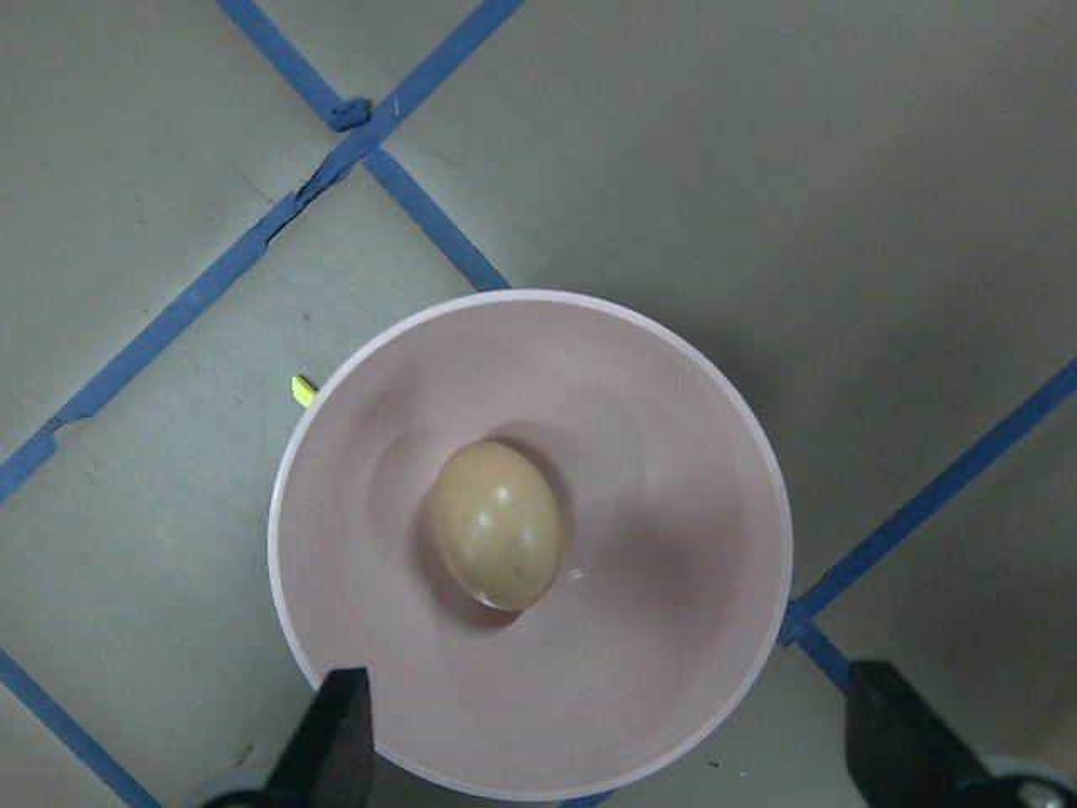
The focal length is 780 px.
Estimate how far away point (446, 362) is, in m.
0.254
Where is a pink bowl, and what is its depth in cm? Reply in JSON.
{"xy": [566, 699], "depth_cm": 25.8}
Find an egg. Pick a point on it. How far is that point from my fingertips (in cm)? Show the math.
Where the fingertips would meet: pixel (603, 686), depth ≈ 16.0 cm
Egg: pixel (495, 514), depth ≈ 25.3 cm
Forward = object depth − fingertip depth = 25.3 − 16.0 = 9.3 cm
Right of the fingertips ≈ -2.8 cm
Down from the fingertips ≈ -2.3 cm
Distance = √(forward² + right² + down²) = √(9.3² + (-2.8)² + (-2.3)²) = 10.0 cm
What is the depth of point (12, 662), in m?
0.299
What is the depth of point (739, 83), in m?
0.276
